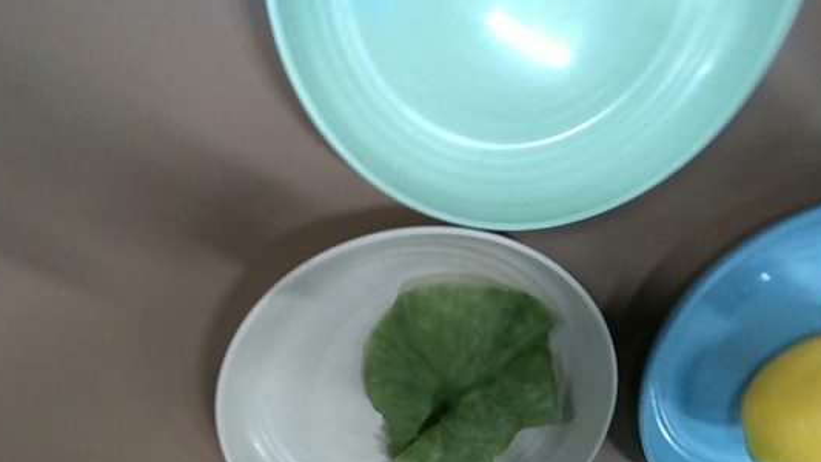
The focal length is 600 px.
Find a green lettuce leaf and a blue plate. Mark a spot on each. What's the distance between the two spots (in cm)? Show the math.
Green lettuce leaf: pixel (456, 361), depth: about 29.0 cm
Blue plate: pixel (789, 287), depth: about 30.1 cm
Gap across the image: about 17.5 cm
Depth gap = 30.1 - 29.0 = 1.1 cm
Distance = sqrt(gap across the image^2 + depth gap^2) = sqrt(17.5^2 + 1.1^2) = 17.5 cm
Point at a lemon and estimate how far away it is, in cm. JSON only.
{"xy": [806, 396], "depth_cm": 29.1}
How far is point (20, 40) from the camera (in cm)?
22.8
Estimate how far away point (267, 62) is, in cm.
23.9
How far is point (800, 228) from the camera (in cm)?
27.5
